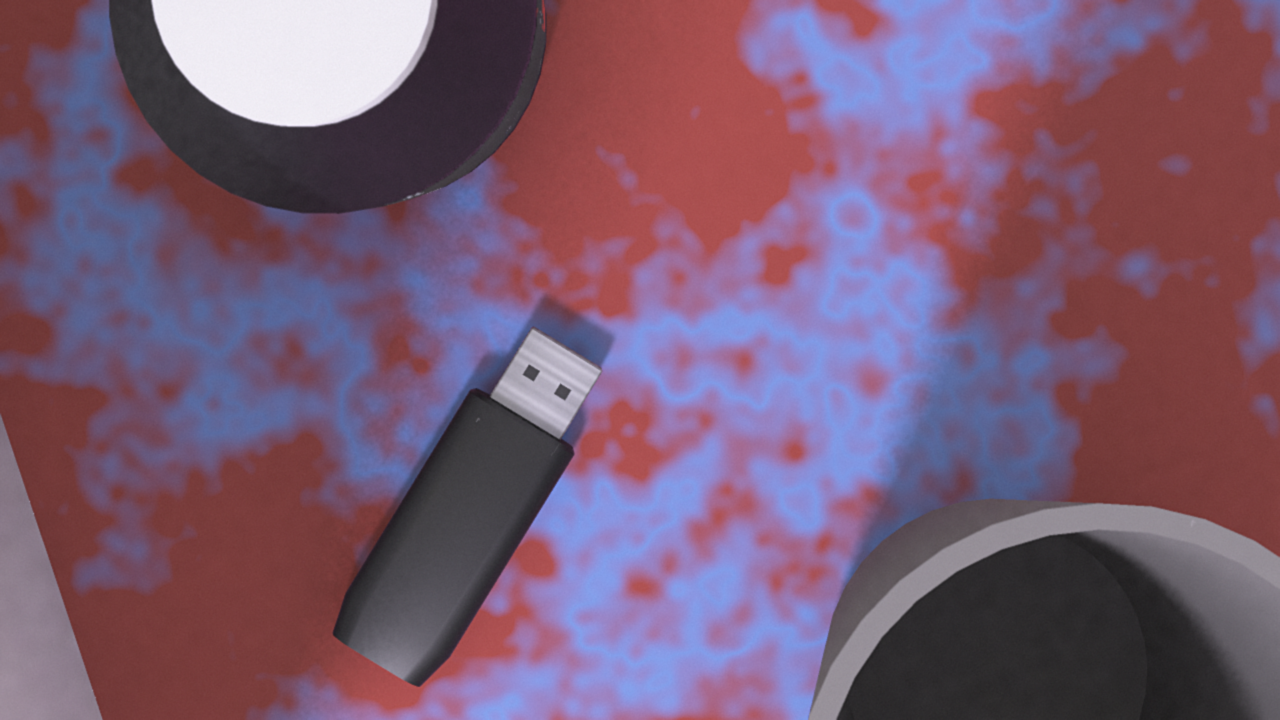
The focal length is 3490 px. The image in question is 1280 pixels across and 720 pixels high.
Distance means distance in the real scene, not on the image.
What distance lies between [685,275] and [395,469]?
5.1 centimetres

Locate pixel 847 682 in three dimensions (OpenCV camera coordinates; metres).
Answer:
(0.024, 0.037, 0.399)

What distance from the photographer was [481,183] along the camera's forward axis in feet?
1.664

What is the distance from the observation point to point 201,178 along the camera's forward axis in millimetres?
507

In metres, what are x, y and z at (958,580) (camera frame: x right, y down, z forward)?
(0.046, 0.032, 0.507)

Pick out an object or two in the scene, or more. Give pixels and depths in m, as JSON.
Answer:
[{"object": "USB stick", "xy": [466, 512], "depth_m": 0.500}]

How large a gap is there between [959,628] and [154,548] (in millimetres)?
118

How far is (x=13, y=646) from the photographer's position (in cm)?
46.6

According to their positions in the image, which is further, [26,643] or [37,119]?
[37,119]

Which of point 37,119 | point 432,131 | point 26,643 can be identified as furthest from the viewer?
point 37,119

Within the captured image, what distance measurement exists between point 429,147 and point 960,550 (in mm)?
77

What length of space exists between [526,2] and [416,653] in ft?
0.411

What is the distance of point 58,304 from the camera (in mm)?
507

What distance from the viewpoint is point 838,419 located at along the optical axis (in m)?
0.510

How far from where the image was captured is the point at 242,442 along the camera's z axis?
1.670 feet

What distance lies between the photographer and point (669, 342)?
0.509 meters

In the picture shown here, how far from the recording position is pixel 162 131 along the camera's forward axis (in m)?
0.412
